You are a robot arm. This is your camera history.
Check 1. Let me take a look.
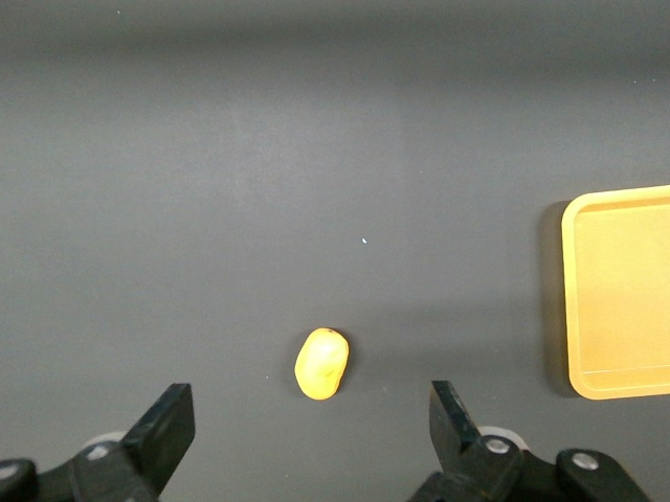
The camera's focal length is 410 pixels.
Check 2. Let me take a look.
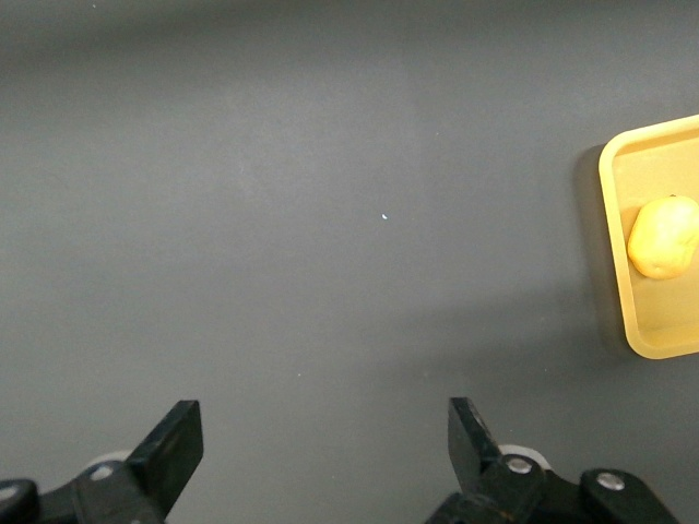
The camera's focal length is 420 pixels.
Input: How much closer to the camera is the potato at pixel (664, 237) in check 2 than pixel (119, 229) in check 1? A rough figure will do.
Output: 88 mm
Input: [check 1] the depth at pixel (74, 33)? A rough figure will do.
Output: 514 mm
